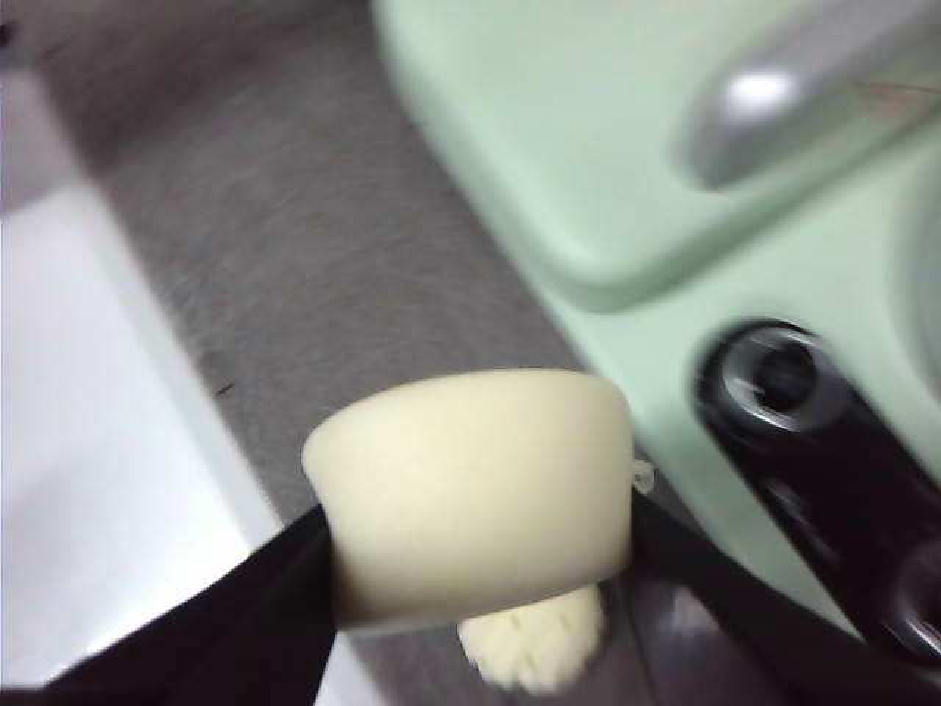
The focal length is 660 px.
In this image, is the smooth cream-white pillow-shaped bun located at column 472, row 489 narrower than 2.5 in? Yep.
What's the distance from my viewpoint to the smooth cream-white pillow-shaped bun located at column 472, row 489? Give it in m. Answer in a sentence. In camera coordinates, the smooth cream-white pillow-shaped bun located at column 472, row 489 has a depth of 0.095 m.
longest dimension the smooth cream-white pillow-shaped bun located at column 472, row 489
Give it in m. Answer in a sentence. The length of the smooth cream-white pillow-shaped bun located at column 472, row 489 is about 0.049 m.
